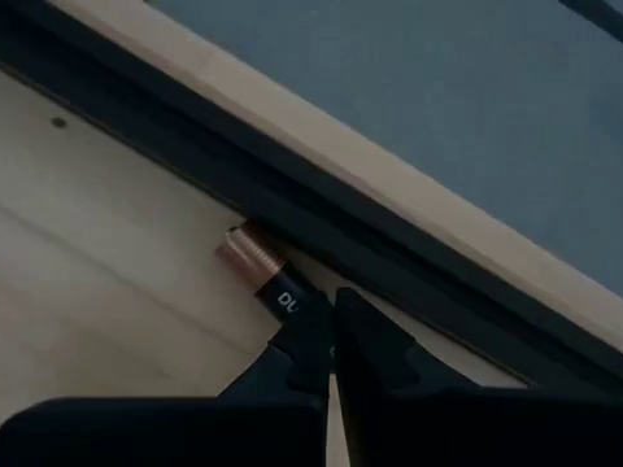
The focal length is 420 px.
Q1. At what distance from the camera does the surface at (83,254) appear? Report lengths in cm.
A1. Around 11.7 cm.

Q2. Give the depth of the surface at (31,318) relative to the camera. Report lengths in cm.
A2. I'd estimate 11.4 cm.

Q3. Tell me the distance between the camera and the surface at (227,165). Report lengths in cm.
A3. 11.1 cm or so.

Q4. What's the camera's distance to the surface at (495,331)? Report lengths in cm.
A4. 12.0 cm.

